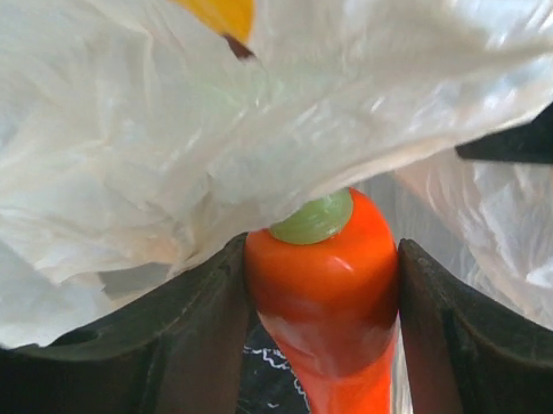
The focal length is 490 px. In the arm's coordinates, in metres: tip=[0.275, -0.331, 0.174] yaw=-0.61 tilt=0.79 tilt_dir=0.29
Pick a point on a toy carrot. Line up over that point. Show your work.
Toy carrot: pixel (320, 261)
Where the gripper would land: (323, 245)
Gap right in the image ~ -0.016 m
Gap up in the image ~ 0.009 m (as if seen from straight overhead; perspective puts the point's pixel below the landing spot)
Image right, in the arm's axes = (cos(yaw), sin(yaw)) = (cos(-0.61), sin(-0.61)) = (0.820, -0.573)
Image up, in the arm's axes = (-sin(yaw), cos(yaw)) = (0.573, 0.820)
Move = gap right * image right + gap up * image up = -0.016 * (0.820, -0.573) + 0.009 * (0.573, 0.820) = (-0.008, 0.017) m
Goal = tip + move = (0.275, -0.331) + (-0.008, 0.017) = (0.267, -0.314) m
Distance to move = sqrt((-0.008)**2 + 0.017**2) = 0.019 m
Already lined up (within 0.02 m)? 0.019 < 0.02, so yes
